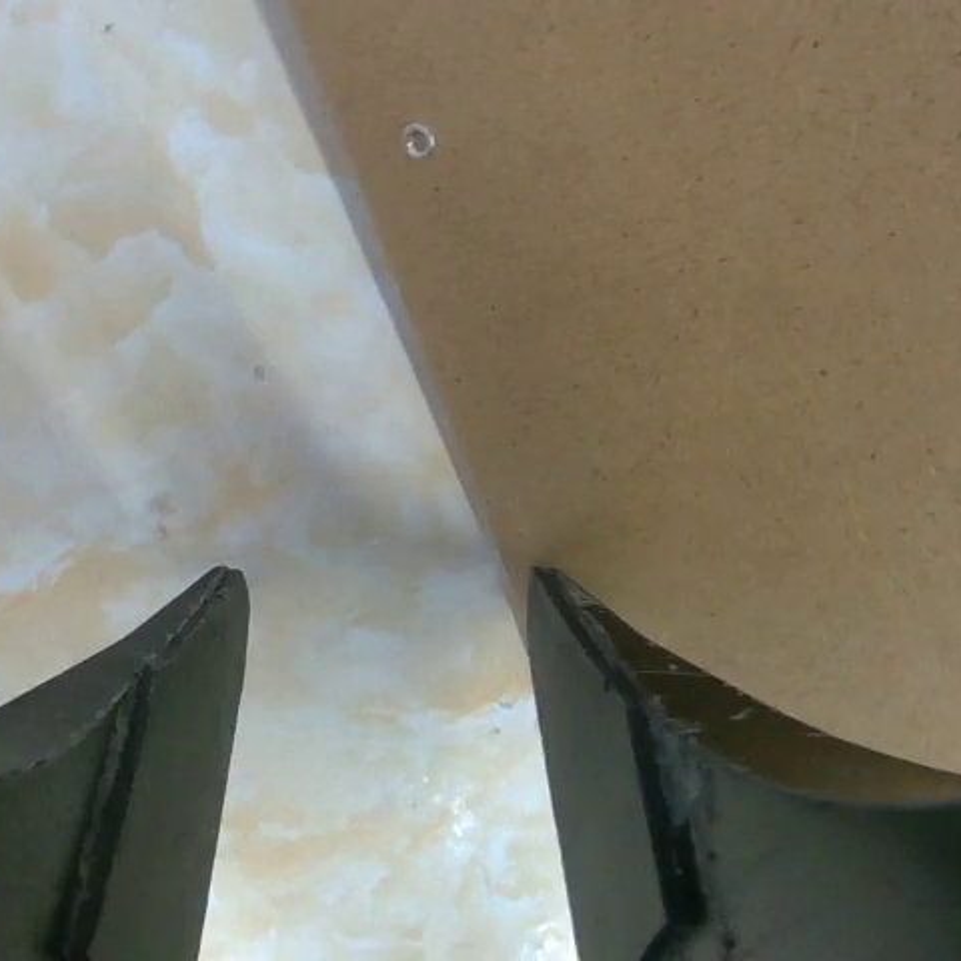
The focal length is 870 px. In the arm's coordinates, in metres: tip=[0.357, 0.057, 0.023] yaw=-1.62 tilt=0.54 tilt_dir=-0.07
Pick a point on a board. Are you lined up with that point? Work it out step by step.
Board: at (829, 361)
Spot straight below the gripper: (388, 574)
Error right in the picture ≈ 0.071 m
Error up in the picture ≈ 0.041 m
Picture right, in the arm's axes = (cos(yaw), sin(yaw)) = (cos(-1.62), sin(-1.62)) = (-0.049, -0.999)
Picture up, in the arm's axes = (-sin(yaw), cos(yaw)) = (0.999, -0.049)
Move = error right * picture right + error up * picture up = 0.071 * (-0.049, -0.999) + 0.041 * (0.999, -0.049) = (0.037, -0.073) m
New position = tip + move = (0.357, 0.057) + (0.037, -0.073) = (0.394, -0.016) m
Distance to move = sqrt(0.037^2 + (-0.073)^2) = 0.082 m
Lined up (within 0.02 m)? 0.082 >= 0.02, so no
